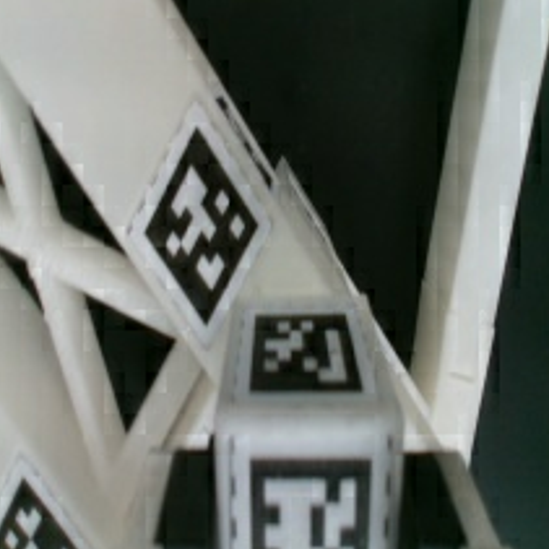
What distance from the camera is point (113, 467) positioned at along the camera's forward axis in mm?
130

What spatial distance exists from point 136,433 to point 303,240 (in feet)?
0.208

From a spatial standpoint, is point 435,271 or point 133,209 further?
point 435,271

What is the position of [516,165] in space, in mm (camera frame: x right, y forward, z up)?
(99, 169, 25)

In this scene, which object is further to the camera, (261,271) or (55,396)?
(55,396)

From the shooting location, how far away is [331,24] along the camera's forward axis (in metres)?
0.187

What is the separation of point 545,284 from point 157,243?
0.640ft

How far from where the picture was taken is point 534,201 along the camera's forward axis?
7.92 inches

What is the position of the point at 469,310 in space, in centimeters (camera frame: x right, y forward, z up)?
(8.4, 17.8, -0.9)

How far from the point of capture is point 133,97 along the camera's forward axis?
0.334 ft

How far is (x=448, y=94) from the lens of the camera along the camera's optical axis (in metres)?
0.192

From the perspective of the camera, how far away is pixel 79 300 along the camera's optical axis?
0.129 metres

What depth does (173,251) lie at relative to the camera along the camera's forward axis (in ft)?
0.352

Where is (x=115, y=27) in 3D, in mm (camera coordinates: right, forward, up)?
(-38, 100, 34)

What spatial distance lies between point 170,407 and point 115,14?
0.212 ft

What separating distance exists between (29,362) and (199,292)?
0.065m

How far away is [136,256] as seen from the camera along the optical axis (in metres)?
0.108

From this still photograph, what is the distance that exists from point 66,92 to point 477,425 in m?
0.209

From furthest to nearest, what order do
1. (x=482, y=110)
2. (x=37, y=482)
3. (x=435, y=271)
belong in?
(x=435, y=271) → (x=482, y=110) → (x=37, y=482)

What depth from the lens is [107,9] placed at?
0.099 metres

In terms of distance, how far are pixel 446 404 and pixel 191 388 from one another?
119 mm

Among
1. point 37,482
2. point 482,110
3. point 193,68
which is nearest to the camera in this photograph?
point 193,68

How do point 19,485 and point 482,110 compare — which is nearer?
point 19,485
